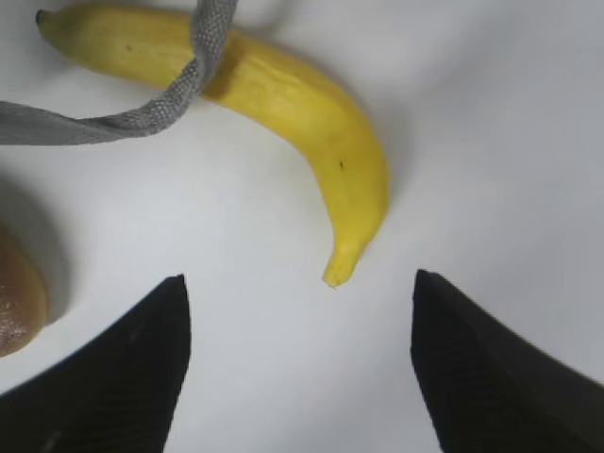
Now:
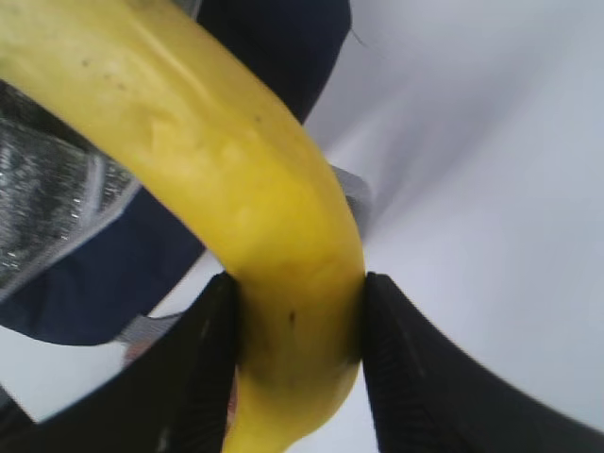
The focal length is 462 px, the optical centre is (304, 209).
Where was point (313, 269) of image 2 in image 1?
moved
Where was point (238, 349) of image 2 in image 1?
on the gripper
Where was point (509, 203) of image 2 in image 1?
[415, 70]
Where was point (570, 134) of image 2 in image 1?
out of view
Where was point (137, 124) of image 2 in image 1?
moved
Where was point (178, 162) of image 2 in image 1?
moved
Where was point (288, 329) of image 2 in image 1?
moved
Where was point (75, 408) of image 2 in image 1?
on the gripper
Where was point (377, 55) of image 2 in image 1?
out of view
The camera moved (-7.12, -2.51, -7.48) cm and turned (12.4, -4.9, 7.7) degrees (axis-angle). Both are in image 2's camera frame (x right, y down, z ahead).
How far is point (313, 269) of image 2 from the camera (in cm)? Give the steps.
Match in image 1: it moved, so can't triangulate
Depth by eye ≈ 10.7 cm
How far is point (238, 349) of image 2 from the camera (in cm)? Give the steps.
Match in image 1: it moves with the camera, so can't triangulate
Depth by eye ≈ 11.4 cm
